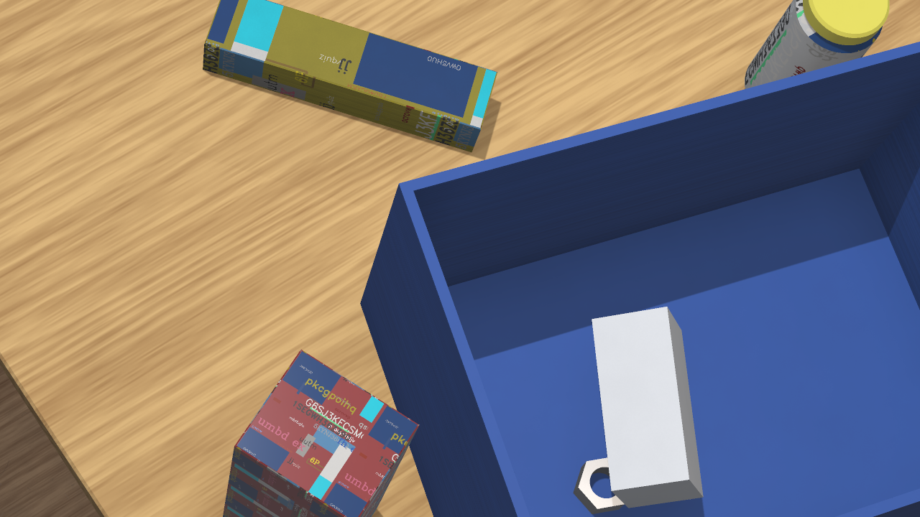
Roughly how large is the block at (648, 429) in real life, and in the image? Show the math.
Actual size ≈ 12.3 cm
Edges: (633, 312), (658, 503)
Apparent size = √((658 - 633)² + (503 - 312)²) = 193 px
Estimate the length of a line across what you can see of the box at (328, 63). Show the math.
Actual size ≈ 19.4 cm
Edges: (210, 27), (485, 112)
Apparent size = √((485 - 210)² + (112 - 27)²) = 288 px
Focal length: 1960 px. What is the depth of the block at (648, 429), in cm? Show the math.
Distance from the camera = focal length · actual size / apparent size = 1960 · 12.3 / 193 = 124.9 cm
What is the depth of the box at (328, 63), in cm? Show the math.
Distance from the camera = focal length · actual size / apparent size = 1960 · 19.4 / 288 = 132.0 cm
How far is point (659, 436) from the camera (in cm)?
122.3
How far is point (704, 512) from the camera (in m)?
1.293
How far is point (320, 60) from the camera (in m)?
1.318
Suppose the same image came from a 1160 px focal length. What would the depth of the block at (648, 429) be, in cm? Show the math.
Distance from the camera = focal length · actual size / apparent size = 1160 · 12.3 / 193 = 73.9 cm
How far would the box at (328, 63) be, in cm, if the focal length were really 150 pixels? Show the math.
Distance from the camera = focal length · actual size / apparent size = 150 · 19.4 / 288 = 10.1 cm
